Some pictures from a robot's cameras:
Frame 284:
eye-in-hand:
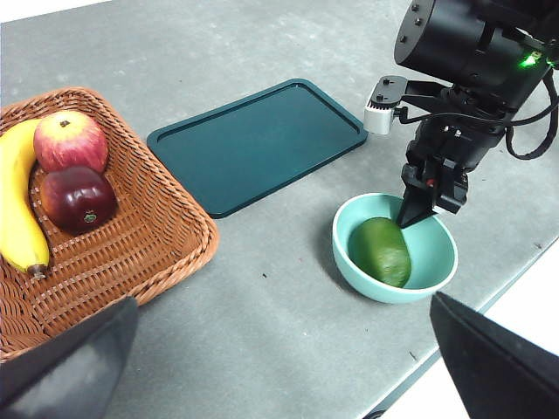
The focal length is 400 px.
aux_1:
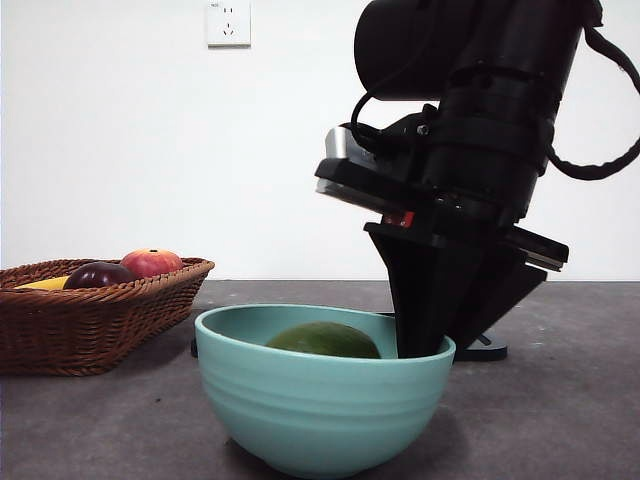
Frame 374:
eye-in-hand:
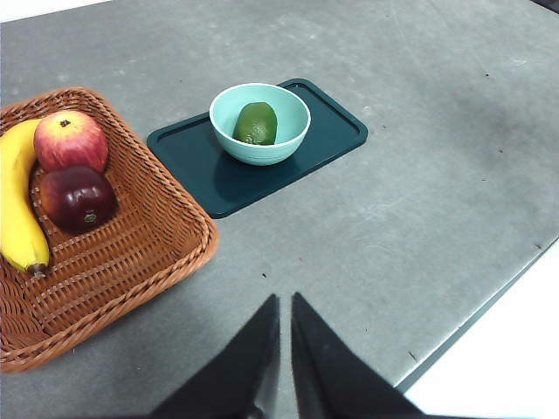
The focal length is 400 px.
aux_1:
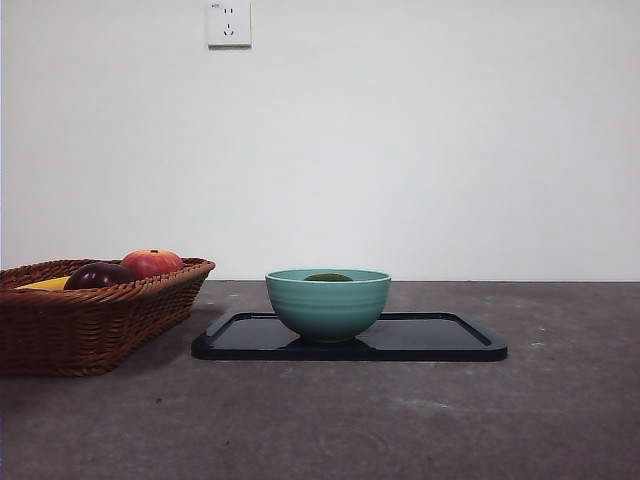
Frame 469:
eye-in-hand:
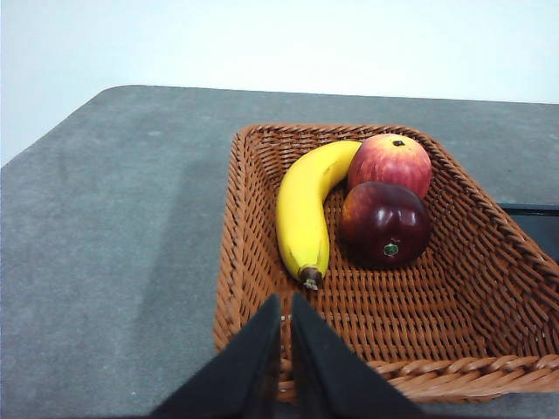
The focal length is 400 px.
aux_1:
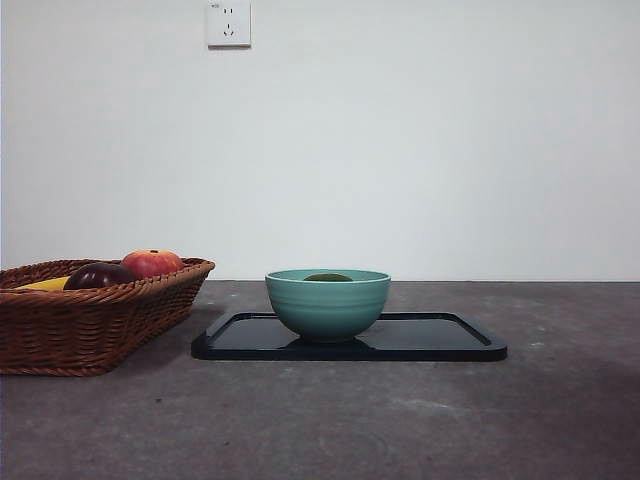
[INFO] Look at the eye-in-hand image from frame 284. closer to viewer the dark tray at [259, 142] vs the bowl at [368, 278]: the bowl
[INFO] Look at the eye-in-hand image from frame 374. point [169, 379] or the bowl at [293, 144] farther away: the bowl at [293, 144]
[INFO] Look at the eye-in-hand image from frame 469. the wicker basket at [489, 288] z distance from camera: 25.8 cm
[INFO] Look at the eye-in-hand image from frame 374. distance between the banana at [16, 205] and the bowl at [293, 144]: 28.4 cm
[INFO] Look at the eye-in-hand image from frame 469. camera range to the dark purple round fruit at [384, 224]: 27.0 cm
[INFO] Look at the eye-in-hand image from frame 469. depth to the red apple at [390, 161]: 31.8 cm
